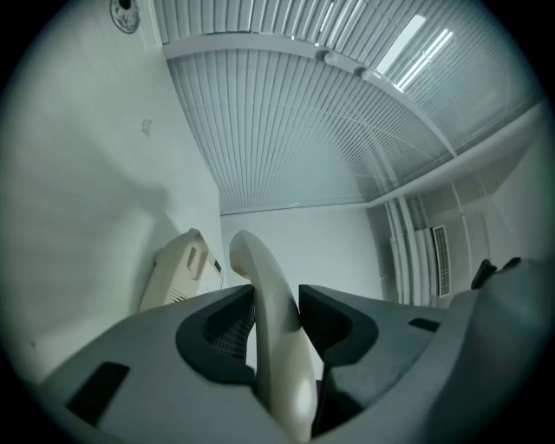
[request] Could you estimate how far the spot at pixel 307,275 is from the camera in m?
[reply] Roughly 1.28 m
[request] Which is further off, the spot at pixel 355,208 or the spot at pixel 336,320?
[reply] The spot at pixel 355,208
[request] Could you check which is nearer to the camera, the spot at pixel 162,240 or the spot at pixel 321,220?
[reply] The spot at pixel 162,240
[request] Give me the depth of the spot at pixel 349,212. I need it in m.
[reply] Roughly 1.57 m
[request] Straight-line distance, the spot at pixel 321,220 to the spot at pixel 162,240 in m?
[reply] Roughly 1.40 m
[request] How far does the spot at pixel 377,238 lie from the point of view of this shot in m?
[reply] Roughly 1.68 m
